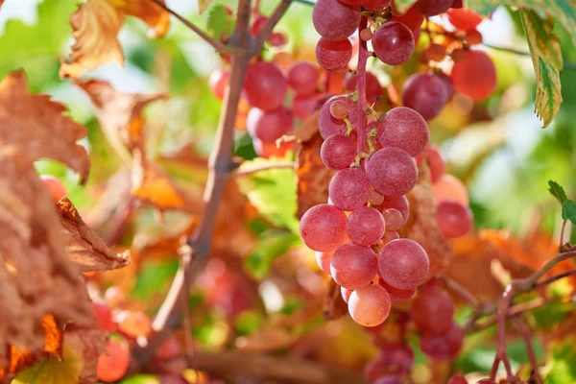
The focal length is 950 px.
Query: From where this photo was taken, how far away is the pink grape near 403,264? Roughly is fine. Reply in plain English.
Result: It's roughly 33 cm from the lens.
Query: How far is the dried brown leaf near 86,242 from where the picture was taken? Roughly is fine. Reply in plain English.
Result: Close to 36 cm.
Query: please estimate depth for the twig near 265,168
Roughly is fine. Reply in plain English.
Result: About 46 cm from the camera.
Query: Which is at a greater distance from the camera, the spot at pixel 265,94 or the green leaf near 544,63? Reply in plain English.
Result: the spot at pixel 265,94
Query: If I drew a straight line from the pink grape near 403,264 to the dried brown leaf near 86,242, how long would it be? Roughly is fine. Reply in plain English.
Result: It comes to 12 cm.
